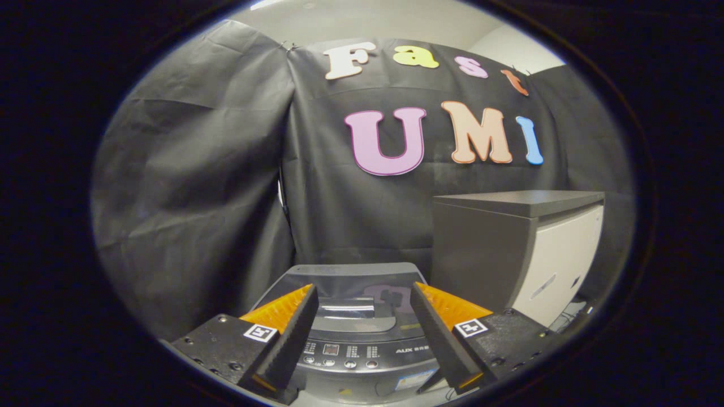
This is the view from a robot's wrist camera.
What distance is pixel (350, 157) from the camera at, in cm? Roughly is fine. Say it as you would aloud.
fifty-three centimetres

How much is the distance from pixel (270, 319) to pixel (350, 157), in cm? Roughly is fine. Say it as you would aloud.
fifty-two centimetres

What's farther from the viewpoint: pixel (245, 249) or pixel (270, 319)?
pixel (245, 249)

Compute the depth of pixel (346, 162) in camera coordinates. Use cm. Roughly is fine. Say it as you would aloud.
fifty-four centimetres

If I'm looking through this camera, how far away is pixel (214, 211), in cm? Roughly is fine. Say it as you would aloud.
thirty-two centimetres

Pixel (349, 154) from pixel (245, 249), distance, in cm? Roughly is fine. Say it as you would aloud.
forty-three centimetres

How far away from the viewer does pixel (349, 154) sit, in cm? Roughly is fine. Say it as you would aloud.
fifty-three centimetres

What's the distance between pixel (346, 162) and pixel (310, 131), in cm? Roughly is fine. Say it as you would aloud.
seventeen centimetres

